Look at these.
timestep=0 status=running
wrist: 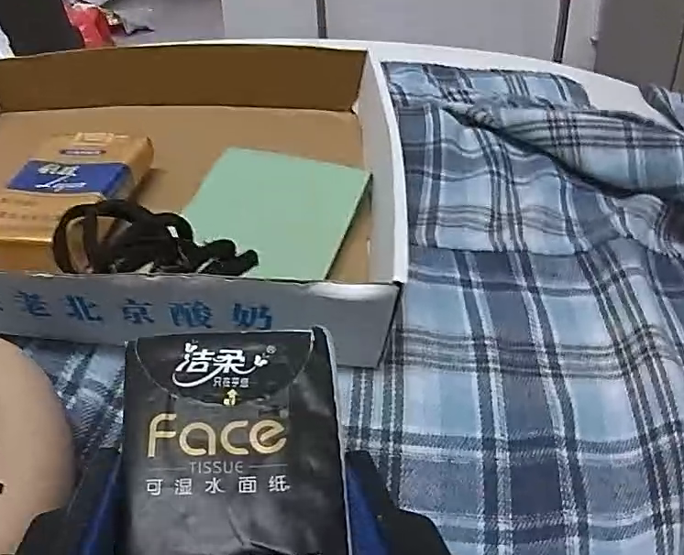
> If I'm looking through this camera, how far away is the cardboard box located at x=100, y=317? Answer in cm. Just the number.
17.1
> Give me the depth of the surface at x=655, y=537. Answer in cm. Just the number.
14.2
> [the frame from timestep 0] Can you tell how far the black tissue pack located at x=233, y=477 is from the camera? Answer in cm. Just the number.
10.3
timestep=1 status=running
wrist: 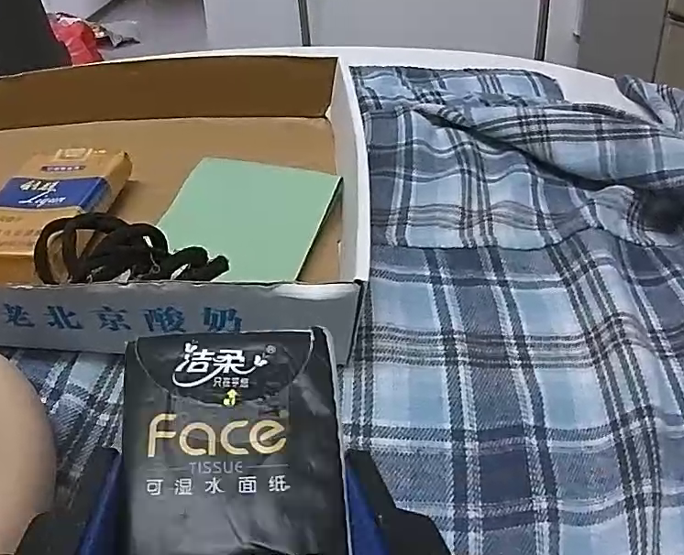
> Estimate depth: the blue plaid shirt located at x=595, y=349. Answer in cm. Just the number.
20.2
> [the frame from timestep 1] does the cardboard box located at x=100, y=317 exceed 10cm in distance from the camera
yep
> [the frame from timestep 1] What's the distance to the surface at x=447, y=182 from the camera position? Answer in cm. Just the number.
28.4
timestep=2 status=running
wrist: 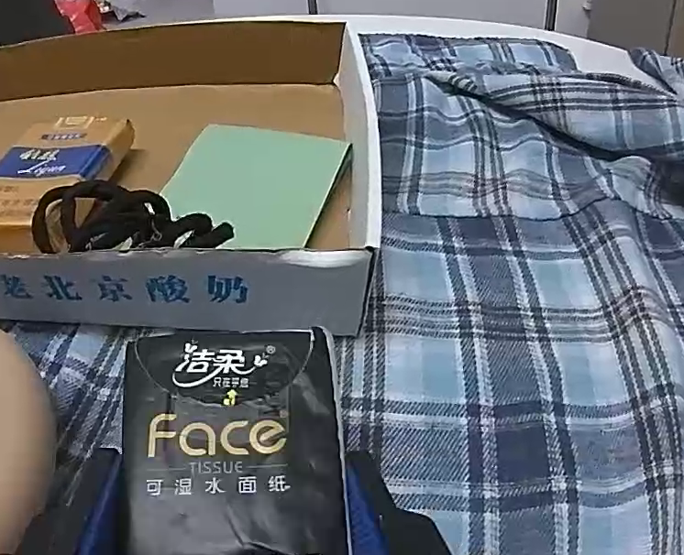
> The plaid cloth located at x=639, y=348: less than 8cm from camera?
nope
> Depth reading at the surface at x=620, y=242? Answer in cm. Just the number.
21.2
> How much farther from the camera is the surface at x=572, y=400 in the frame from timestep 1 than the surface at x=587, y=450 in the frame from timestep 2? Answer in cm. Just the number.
2.9
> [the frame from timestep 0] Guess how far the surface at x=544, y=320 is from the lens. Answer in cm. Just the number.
21.2
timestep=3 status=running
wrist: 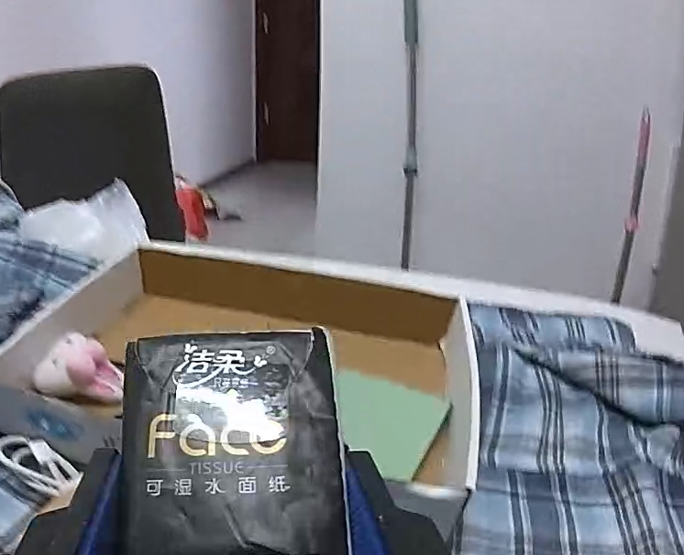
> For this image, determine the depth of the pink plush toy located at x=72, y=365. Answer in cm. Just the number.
27.8
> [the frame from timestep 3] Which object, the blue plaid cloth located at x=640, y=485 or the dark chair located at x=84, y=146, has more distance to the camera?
dark chair
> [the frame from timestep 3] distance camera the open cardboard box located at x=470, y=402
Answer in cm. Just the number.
26.9
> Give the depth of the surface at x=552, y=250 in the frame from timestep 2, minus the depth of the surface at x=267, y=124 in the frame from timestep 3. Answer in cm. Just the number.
-404.0
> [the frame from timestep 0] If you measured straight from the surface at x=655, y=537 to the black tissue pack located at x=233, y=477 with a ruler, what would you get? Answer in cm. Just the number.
13.3
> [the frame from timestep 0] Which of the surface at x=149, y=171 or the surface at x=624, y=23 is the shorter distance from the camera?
surface at x=149, y=171
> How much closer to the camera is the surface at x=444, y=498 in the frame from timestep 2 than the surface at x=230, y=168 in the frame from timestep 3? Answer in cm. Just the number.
381.2
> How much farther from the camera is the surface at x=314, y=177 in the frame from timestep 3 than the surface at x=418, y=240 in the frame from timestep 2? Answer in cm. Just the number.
376.0
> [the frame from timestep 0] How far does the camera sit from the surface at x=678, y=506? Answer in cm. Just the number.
14.8
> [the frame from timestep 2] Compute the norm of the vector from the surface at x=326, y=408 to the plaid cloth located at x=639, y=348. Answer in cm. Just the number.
12.8
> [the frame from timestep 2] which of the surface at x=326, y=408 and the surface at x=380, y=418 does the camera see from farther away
surface at x=380, y=418
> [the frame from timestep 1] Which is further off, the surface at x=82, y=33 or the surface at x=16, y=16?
surface at x=82, y=33
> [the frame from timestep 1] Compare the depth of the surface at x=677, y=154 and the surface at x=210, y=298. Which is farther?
surface at x=677, y=154
